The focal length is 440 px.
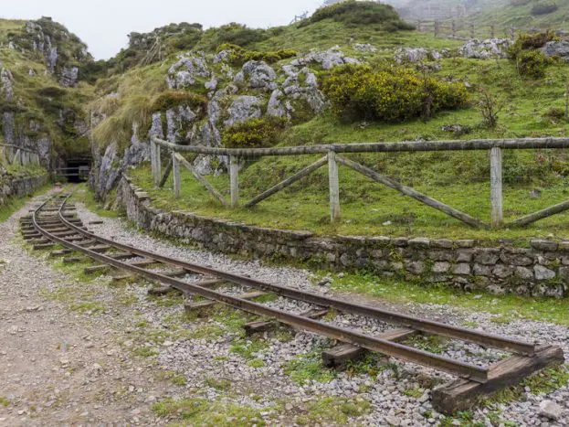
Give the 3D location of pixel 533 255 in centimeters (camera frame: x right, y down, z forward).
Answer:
(354, 60, 636)

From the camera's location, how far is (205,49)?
98.2 ft

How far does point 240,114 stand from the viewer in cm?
1798

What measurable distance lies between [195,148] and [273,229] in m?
5.12

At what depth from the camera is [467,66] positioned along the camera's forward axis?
17726 millimetres

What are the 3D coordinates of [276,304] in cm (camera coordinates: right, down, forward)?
(-13, 141, 681)

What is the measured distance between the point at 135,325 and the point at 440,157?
822cm

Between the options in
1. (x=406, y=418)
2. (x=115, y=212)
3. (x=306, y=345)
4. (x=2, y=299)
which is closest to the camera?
(x=406, y=418)

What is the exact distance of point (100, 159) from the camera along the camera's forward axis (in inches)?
1168

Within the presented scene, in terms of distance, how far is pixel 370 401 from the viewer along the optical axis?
398 centimetres

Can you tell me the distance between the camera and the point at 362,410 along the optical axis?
3.84 meters

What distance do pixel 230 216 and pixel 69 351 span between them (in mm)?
6162

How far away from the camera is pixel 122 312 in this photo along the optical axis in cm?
692

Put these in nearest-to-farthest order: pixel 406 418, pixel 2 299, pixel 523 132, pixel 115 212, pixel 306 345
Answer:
pixel 406 418
pixel 306 345
pixel 2 299
pixel 523 132
pixel 115 212

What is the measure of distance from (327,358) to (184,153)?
15682 millimetres

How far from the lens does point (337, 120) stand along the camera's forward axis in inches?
592

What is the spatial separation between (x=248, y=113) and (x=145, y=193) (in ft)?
17.1

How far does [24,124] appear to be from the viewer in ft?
157

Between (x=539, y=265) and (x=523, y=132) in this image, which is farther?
(x=523, y=132)

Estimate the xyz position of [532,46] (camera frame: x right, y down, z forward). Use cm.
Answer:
(961, -647, 1730)

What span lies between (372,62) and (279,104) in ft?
14.5

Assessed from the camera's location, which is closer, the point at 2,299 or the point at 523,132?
the point at 2,299
